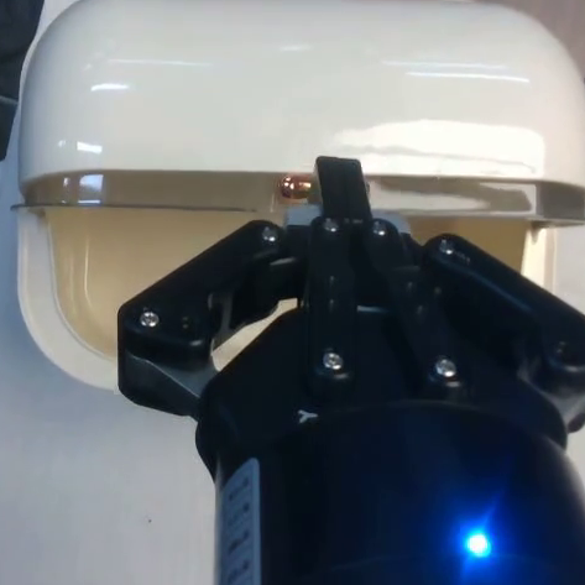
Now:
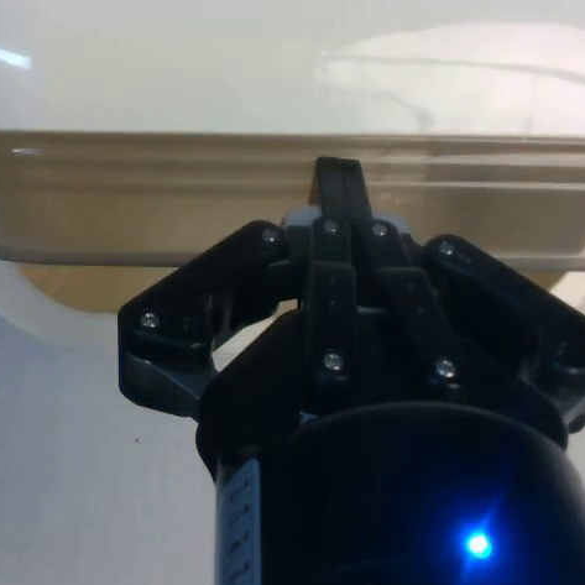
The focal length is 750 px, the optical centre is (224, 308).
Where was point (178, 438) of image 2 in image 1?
[186, 518]
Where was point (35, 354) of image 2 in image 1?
[63, 436]
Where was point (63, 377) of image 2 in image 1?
[87, 458]
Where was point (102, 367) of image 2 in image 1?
[121, 449]
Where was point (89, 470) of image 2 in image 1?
[104, 550]
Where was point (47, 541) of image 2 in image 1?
out of view
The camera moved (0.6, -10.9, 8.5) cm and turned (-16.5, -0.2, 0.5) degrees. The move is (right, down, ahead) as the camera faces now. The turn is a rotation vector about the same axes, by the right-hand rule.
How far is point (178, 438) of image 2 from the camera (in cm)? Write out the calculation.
Match in image 1: (186, 518)
Lens distortion: small
With the camera's turn undone = (186, 518) rotated by (16.5, 0.2, -0.5) degrees = (191, 297)
Disparity in y = 297 − 438 = -141 px
Pixels from centre = 297 − 308 = -11 px
Depth = (focal length × move down − pixels from centre × move ahead) / disparity = (750 × (-10.9) − (-11) × 8.5) / (-141) = (-8175 − (-93.5)) / (-141) = -8081.5 / (-141) = 57.3 cm
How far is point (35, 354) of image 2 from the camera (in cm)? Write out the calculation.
Match in image 1: (63, 436)
Lens distortion: small
With the camera's turn undone = (63, 436) rotated by (16.5, 0.2, -0.5) degrees = (67, 220)
Disparity in y = 220 − 354 = -134 px
Pixels from centre = 220 − 308 = -88 px
Depth = (focal length × move down − pixels from centre × move ahead) / disparity = (750 × (-10.9) − (-88) × 8.5) / (-134) = (-8175 − (-748)) / (-134) = -7427 / (-134) = 55.4 cm
